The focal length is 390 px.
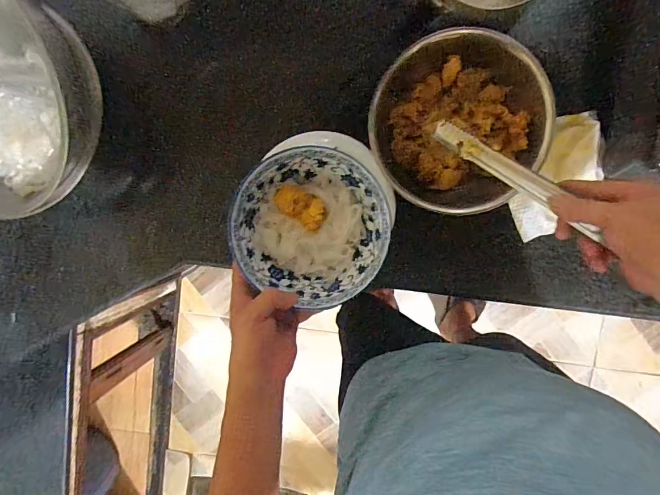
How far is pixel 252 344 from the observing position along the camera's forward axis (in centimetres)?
38.6

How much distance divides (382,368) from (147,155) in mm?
575

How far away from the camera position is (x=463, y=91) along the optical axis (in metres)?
0.54

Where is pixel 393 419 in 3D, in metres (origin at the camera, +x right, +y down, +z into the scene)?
(0.061, 0.166, 0.377)

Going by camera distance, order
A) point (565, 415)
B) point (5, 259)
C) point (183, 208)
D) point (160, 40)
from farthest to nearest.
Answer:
point (183, 208), point (5, 259), point (160, 40), point (565, 415)

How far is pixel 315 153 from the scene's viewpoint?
0.42m

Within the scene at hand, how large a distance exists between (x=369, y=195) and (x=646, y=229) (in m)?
0.25

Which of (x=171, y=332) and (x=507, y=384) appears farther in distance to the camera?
(x=171, y=332)

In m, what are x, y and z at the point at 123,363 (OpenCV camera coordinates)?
(-0.561, 0.315, 1.068)

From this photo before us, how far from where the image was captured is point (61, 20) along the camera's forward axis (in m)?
0.50

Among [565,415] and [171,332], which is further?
[171,332]

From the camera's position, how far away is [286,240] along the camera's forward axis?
17.96 inches

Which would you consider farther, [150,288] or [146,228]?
[150,288]

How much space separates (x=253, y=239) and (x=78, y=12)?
0.46 m

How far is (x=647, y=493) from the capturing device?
0.21 metres

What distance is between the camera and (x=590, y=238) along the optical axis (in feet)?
1.26

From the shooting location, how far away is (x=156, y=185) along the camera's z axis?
76.6 centimetres

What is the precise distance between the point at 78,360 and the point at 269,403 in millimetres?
654

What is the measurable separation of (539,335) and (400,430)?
107.1 centimetres

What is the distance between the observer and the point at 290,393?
51.62 inches

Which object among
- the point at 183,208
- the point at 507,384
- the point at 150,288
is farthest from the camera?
the point at 150,288

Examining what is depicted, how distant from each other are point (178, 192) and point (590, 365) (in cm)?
129.7

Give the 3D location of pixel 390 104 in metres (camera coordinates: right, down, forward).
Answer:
(0.083, -0.197, 0.539)
